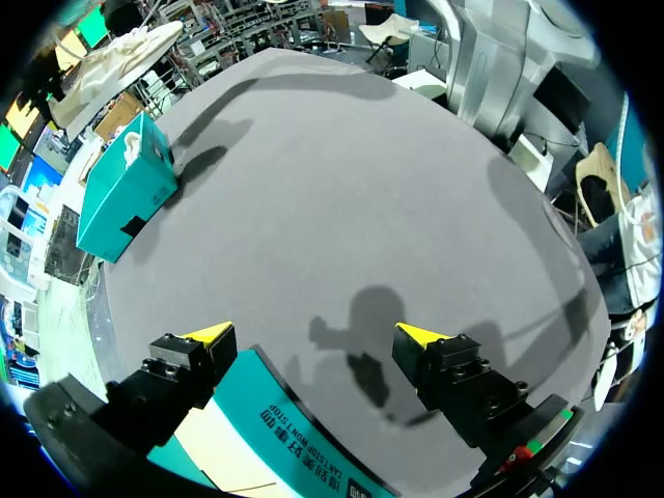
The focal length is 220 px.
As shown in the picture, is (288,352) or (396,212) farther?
(396,212)

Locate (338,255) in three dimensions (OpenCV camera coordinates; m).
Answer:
(0.020, 0.011, 0.316)

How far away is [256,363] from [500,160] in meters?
0.585

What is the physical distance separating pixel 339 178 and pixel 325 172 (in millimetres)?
30

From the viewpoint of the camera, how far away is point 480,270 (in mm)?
273

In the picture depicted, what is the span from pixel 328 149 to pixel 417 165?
0.167 m

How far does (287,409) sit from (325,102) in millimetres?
601

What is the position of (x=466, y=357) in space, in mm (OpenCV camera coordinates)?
(55, 42, 64)

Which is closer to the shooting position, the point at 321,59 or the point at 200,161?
the point at 200,161

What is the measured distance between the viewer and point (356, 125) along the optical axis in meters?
0.401

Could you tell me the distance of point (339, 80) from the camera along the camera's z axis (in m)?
0.476

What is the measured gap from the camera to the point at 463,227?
299 millimetres

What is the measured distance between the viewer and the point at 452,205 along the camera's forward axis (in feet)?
1.028

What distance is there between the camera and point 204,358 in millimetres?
68

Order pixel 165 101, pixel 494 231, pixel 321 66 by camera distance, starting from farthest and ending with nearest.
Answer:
1. pixel 165 101
2. pixel 321 66
3. pixel 494 231

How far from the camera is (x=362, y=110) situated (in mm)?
415

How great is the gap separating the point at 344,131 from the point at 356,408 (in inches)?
18.93

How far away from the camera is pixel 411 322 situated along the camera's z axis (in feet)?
0.883

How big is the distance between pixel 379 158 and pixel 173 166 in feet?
1.701

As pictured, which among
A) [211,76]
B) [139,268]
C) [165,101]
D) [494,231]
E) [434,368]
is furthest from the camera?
[165,101]

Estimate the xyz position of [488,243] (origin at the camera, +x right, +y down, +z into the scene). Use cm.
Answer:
(26.4, -0.8, 28.4)

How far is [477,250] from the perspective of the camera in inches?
11.17
